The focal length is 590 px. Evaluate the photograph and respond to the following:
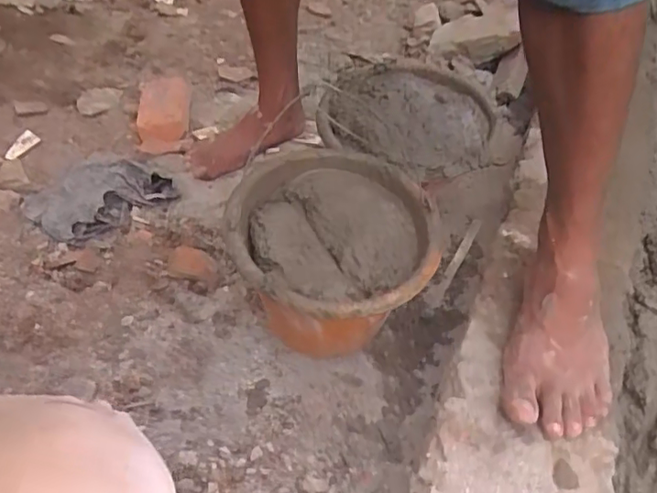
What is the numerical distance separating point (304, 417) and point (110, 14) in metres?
0.988

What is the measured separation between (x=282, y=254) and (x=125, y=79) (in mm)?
667

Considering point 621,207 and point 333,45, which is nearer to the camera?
point 621,207

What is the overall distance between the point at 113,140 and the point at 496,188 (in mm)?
636

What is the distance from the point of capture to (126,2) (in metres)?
1.242

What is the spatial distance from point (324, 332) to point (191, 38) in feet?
2.594

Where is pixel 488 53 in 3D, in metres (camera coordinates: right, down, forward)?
(0.324, -0.390, 1.185)

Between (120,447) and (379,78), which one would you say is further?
(379,78)

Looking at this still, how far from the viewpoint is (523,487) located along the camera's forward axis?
0.486m

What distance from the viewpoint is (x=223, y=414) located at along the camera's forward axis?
0.682 metres

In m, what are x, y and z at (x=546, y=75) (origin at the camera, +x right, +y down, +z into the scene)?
(0.206, -0.161, 0.553)

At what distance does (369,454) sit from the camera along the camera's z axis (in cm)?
62.7

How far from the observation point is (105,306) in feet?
2.472

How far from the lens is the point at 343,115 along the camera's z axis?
78.6 centimetres

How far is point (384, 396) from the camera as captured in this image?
2.197 ft

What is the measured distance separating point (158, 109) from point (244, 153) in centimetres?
16.7

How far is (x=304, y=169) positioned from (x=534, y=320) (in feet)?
1.104

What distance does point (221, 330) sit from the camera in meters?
0.749

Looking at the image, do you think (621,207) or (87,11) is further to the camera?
(87,11)

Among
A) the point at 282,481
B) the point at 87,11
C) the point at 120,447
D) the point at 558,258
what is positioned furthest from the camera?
the point at 87,11

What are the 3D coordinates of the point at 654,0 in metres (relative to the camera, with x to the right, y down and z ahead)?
(0.644, -0.486, 1.155)

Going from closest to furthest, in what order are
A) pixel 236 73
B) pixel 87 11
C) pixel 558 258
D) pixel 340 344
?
pixel 558 258 < pixel 340 344 < pixel 236 73 < pixel 87 11

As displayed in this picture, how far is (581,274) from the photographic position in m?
0.550
